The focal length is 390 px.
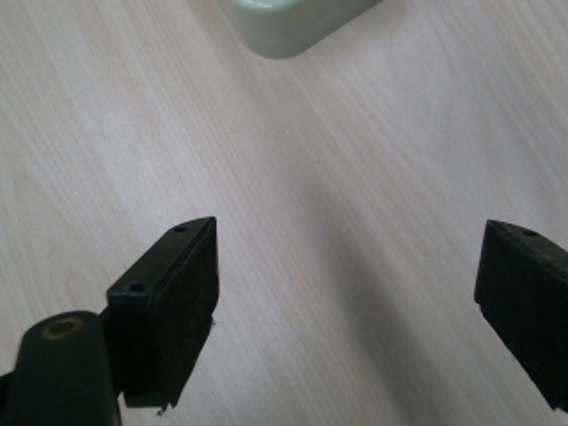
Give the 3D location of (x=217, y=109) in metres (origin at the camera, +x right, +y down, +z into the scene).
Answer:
(-0.028, -0.045, 0.170)

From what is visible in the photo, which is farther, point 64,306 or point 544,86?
point 64,306

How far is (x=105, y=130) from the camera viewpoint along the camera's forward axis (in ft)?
0.577

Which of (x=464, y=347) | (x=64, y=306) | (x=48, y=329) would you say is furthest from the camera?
(x=64, y=306)

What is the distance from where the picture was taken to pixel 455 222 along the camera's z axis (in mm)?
153

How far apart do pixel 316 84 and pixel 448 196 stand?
0.238ft

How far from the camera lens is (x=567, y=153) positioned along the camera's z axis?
148 mm

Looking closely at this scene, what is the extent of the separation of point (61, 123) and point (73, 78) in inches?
0.82

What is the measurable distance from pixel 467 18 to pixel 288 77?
3.13 inches

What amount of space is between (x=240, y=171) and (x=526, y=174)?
0.387 feet

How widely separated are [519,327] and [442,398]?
0.291 feet

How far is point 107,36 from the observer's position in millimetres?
179

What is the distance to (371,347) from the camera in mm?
155

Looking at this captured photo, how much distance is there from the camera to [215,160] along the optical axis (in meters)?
0.168

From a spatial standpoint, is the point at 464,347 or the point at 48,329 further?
the point at 464,347

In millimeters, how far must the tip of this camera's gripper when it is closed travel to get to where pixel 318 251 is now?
49

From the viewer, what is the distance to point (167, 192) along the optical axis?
0.170 meters

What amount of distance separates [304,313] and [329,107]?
8.7 cm

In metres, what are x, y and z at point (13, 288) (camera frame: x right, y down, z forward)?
(-0.118, 0.033, 0.177)

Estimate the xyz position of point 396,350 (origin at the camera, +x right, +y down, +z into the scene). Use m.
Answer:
(0.046, 0.056, 0.153)

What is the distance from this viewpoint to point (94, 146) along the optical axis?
176mm

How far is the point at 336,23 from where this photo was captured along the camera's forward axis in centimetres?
16.0

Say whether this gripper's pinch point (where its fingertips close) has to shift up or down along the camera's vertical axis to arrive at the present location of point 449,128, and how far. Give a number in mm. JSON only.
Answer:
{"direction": "up", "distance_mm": 41}

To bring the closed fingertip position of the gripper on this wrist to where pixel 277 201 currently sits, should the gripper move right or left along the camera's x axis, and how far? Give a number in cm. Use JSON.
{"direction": "left", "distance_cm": 1.9}

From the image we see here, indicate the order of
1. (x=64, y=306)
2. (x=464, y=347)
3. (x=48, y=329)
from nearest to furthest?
(x=48, y=329) → (x=464, y=347) → (x=64, y=306)

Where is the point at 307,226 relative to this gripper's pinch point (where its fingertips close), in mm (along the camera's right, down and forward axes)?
(-6, -1, 50)
